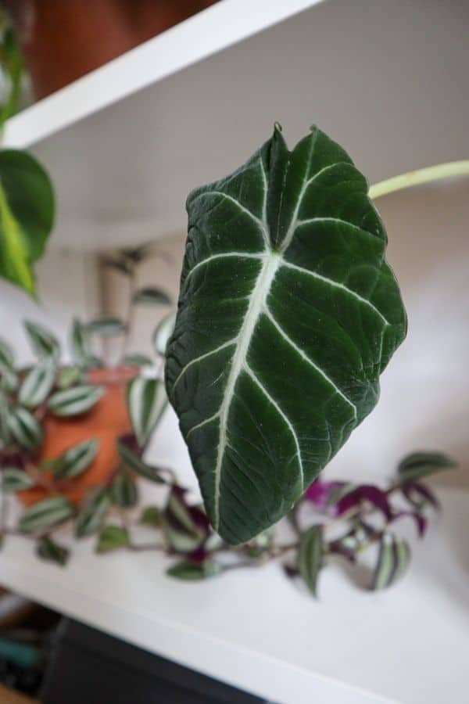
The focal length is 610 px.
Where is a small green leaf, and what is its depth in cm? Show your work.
Pixel: (310, 557)
Edges: (311, 593), (313, 526)
Size in the image = √((313 − 311)² + (593 − 526)²) = 67 px
Actual size ≈ 4.6 cm
Distance from the camera = focal length × actual size / size in the image = 610 × 4.6 / 67 = 41.9 cm
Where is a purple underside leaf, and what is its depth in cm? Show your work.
Pixel: (364, 496)
Edges: (337, 502), (388, 499)
Size in the image = √((388 − 337)² + (502 − 499)²) = 51 px
Actual size ≈ 3.5 cm
Distance from the camera = focal length × actual size / size in the image = 610 × 3.5 / 51 = 41.9 cm
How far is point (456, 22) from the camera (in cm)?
32.5
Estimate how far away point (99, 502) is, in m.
0.51
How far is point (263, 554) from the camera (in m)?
0.46
